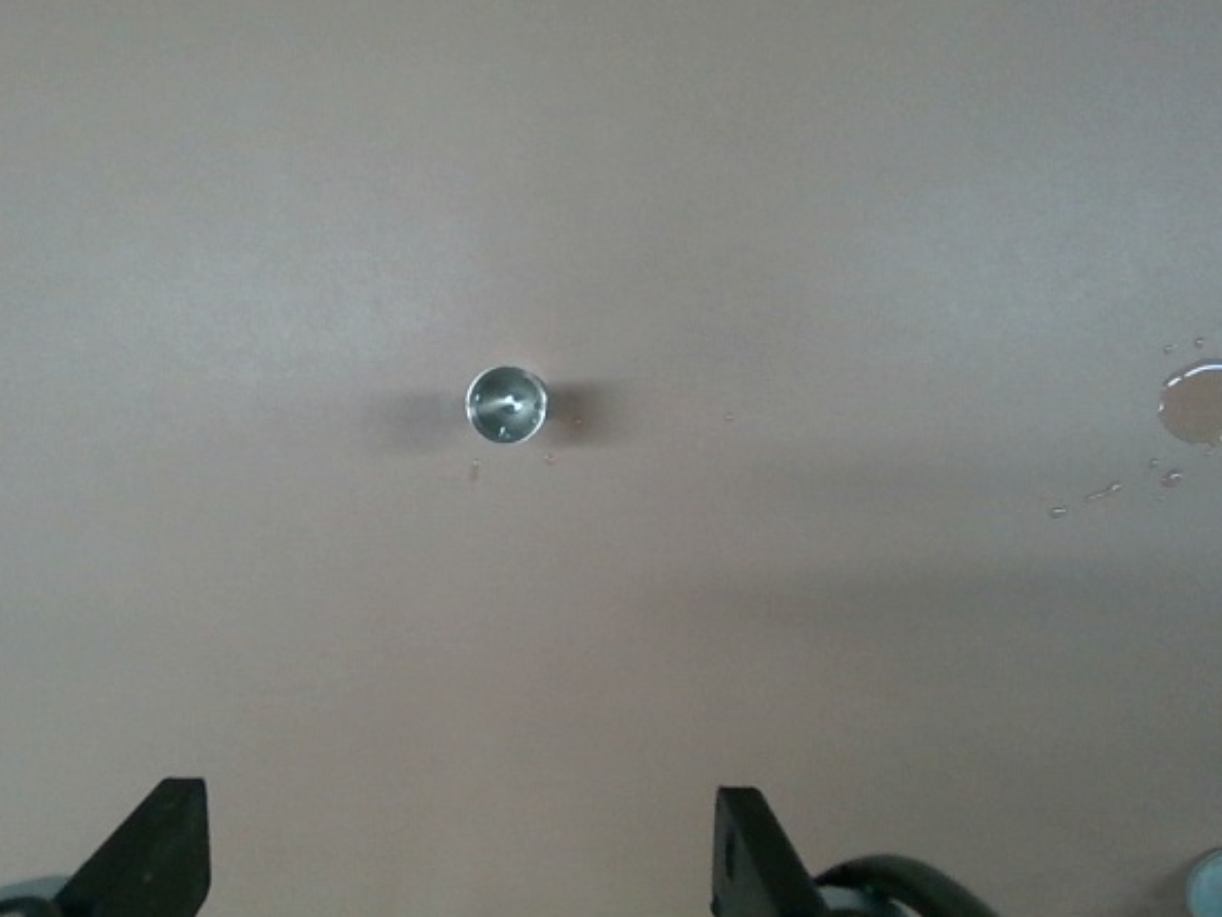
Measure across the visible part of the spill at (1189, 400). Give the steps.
Physical size ≈ 5.3 cm
Opposite edges: (1189, 366), (1189, 441)
Size in the image = 441 - 366 = 75 px
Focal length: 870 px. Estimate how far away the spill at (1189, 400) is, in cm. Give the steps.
Distance from the camera = focal length × physical size / size in the image = 870 × 5.3 / 75 = 61.5 cm
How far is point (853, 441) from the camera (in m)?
0.62
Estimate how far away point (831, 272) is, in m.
0.61
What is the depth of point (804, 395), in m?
0.62
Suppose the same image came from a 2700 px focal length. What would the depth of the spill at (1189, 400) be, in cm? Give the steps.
Distance from the camera = focal length × physical size / size in the image = 2700 × 5.3 / 75 = 190.8 cm
